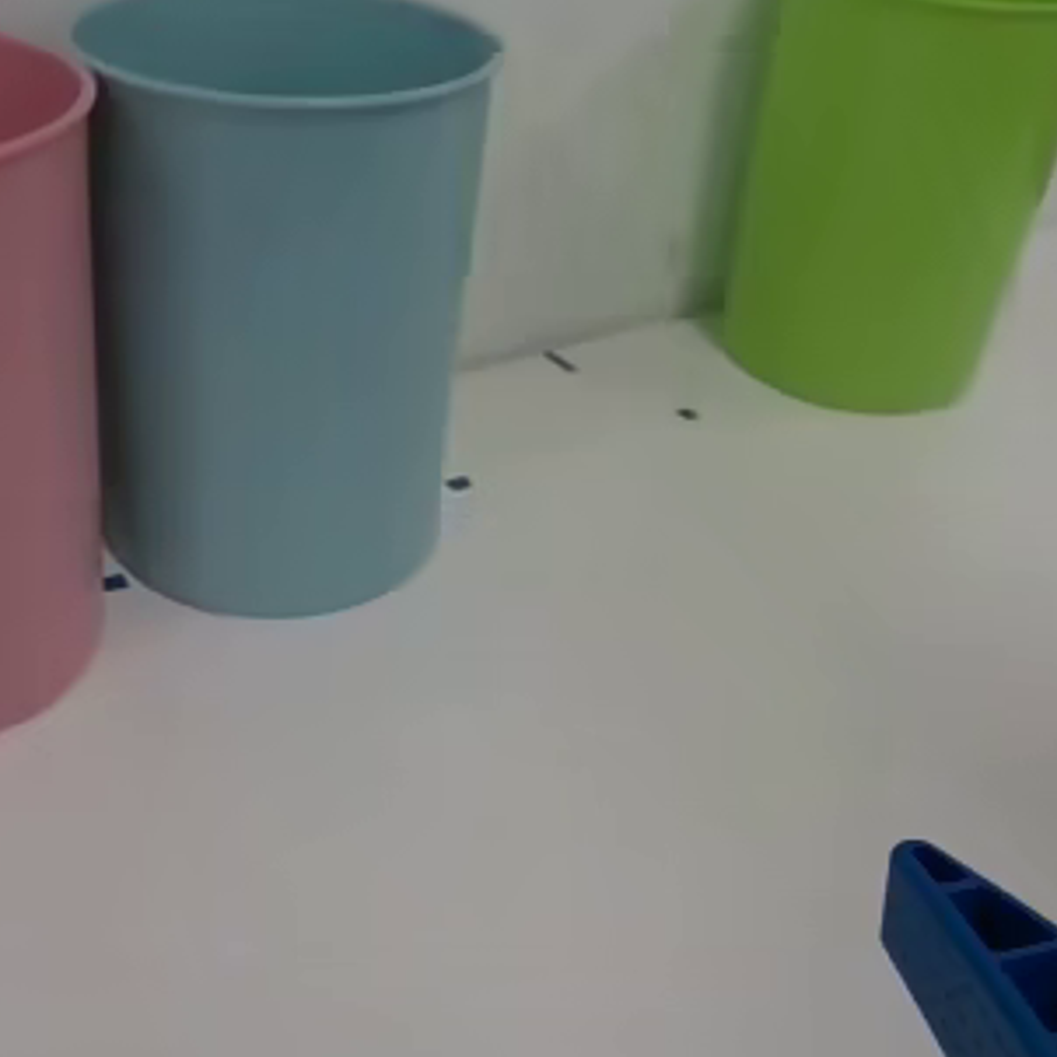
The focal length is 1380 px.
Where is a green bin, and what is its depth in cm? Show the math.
Position in the image: (908, 131)
Opposite edges: (759, 146), (1041, 198)
Apparent span = √((1041 - 759)² + (198 - 146)²) = 287 px
Physical span ≈ 14.5 cm
Depth = focal length · physical span / apparent span = 1380 · 14.5 / 287 = 69.7 cm
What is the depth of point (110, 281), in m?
0.52
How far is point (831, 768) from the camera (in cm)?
52.5
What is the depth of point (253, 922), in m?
0.45
